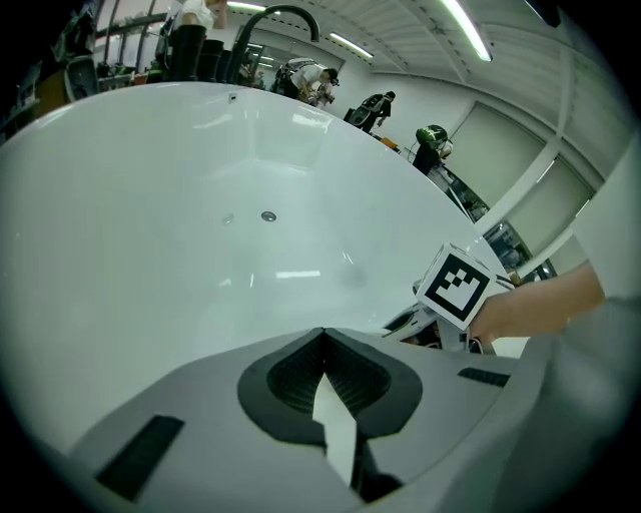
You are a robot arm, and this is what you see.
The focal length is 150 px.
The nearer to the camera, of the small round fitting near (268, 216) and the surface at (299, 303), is the surface at (299, 303).
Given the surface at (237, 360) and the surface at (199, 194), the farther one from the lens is the surface at (199, 194).
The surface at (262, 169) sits 0.810 m from the camera.
